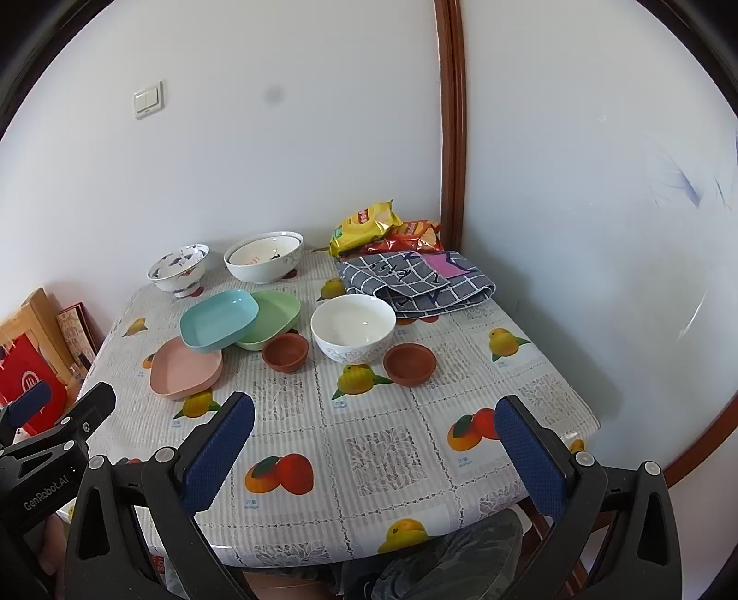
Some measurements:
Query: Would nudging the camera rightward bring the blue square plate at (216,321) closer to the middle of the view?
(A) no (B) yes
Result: (A)
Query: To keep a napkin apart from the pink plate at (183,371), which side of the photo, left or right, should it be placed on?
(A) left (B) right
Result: (B)
